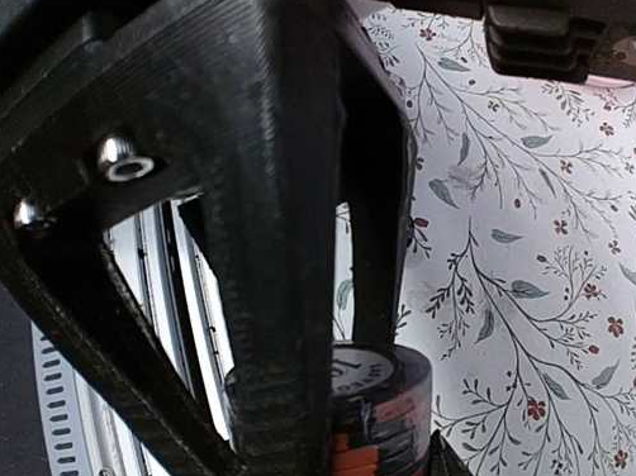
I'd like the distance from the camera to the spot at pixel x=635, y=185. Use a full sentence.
The range from the camera to the spot at pixel x=635, y=185 is 0.325 m.
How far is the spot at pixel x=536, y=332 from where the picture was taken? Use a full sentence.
The scene depth at the spot at pixel x=536, y=332 is 0.282 m.
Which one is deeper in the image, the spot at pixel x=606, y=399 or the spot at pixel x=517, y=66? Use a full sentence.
Of the spot at pixel x=517, y=66 and the spot at pixel x=606, y=399, the one sitting further away is the spot at pixel x=606, y=399.
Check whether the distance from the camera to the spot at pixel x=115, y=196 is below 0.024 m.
no
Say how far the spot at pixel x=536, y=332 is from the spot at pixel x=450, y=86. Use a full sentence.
Going straight from the spot at pixel x=536, y=332 to the spot at pixel x=450, y=86 covers 0.232 m.
